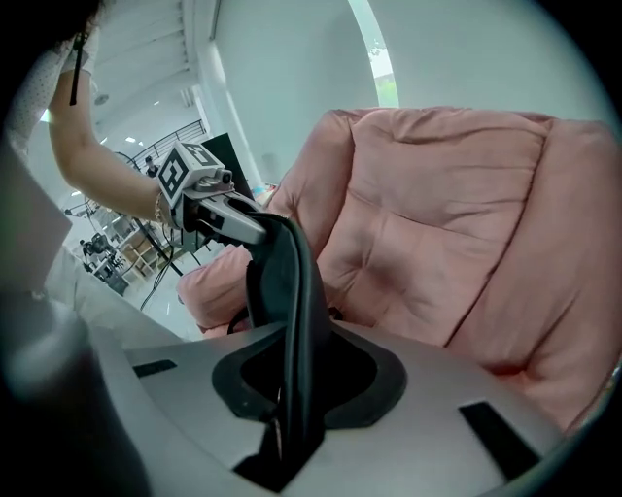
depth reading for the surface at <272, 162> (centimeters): 123.7
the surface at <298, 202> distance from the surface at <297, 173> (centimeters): 8.0
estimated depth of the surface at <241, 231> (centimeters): 17.5
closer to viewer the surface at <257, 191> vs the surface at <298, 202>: surface at <298, 202>
